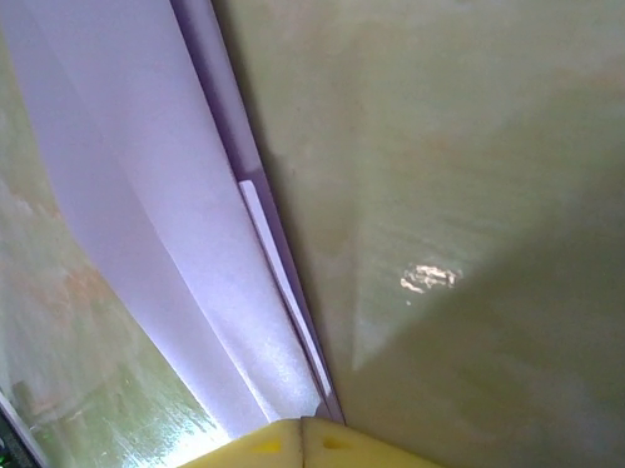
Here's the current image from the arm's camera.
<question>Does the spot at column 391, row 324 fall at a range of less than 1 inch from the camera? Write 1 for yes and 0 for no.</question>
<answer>0</answer>
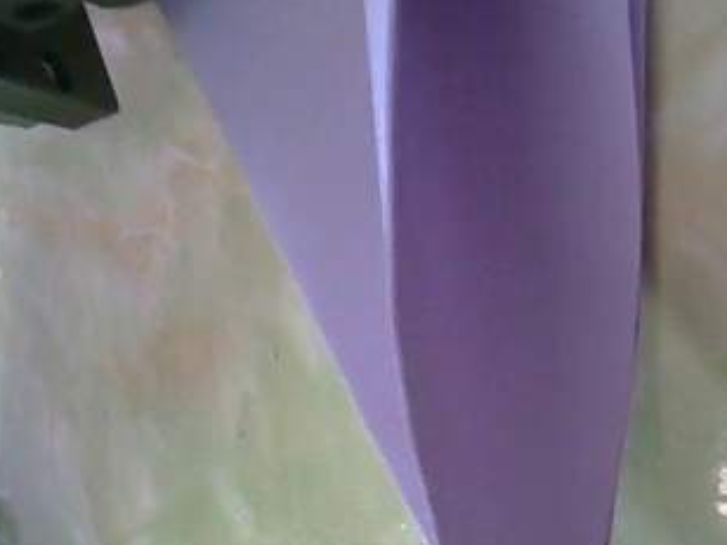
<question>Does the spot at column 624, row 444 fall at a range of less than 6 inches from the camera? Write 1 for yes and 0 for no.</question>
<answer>1</answer>
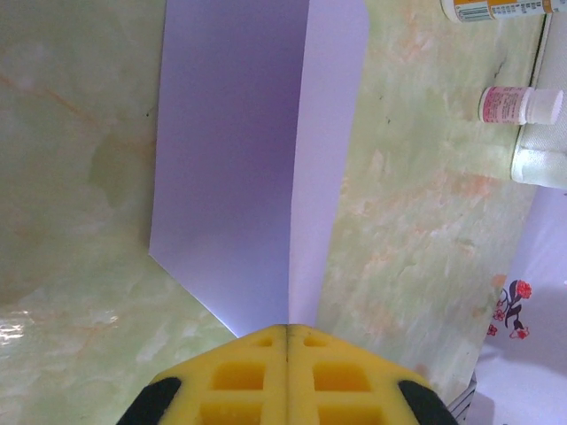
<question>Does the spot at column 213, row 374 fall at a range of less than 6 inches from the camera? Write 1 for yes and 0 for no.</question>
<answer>1</answer>
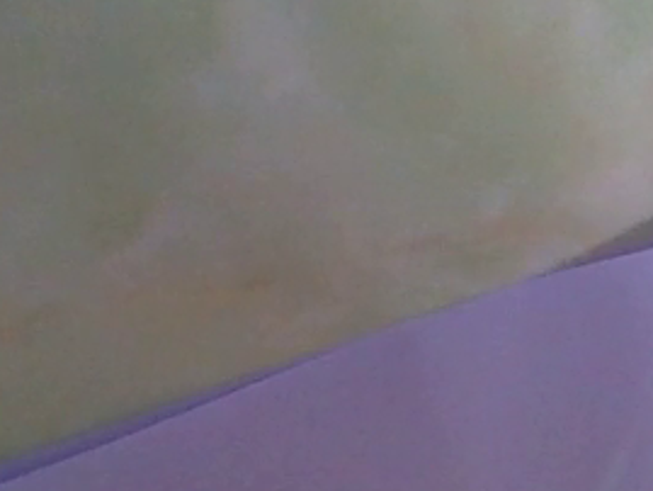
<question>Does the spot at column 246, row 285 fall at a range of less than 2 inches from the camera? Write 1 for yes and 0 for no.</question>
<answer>0</answer>
